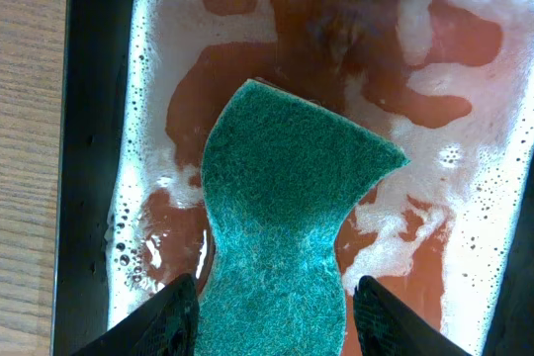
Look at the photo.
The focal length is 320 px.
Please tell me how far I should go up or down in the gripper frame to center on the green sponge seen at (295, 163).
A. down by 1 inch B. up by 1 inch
B. up by 1 inch
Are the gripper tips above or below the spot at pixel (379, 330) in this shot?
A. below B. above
B. above
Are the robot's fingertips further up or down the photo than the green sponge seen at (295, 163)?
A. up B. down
B. down
